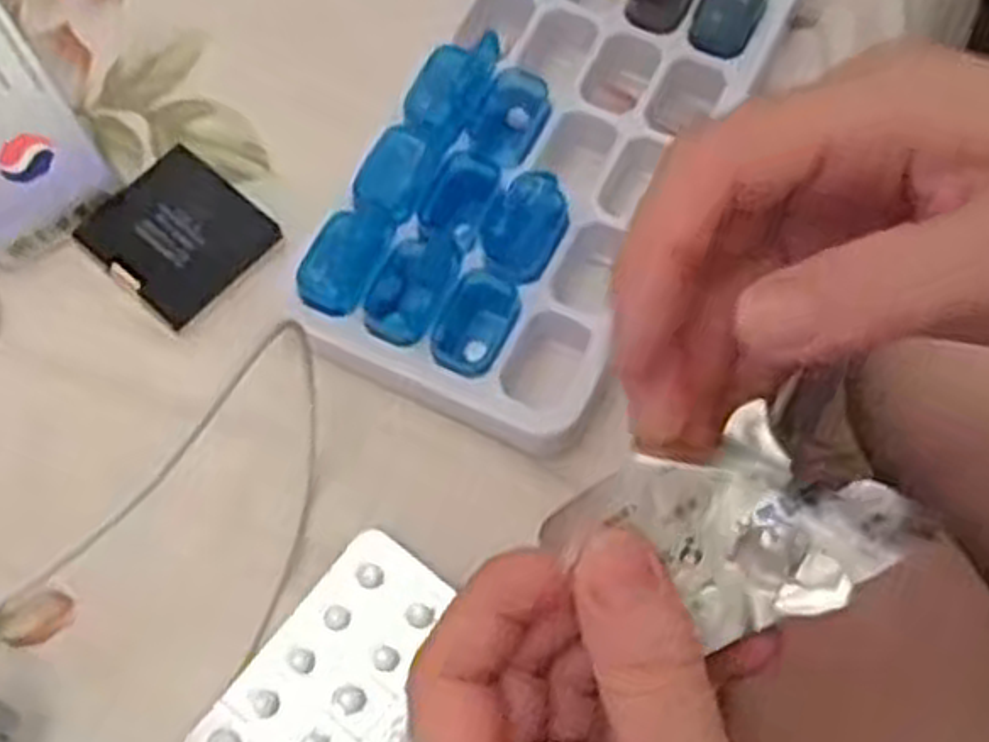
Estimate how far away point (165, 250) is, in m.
0.372
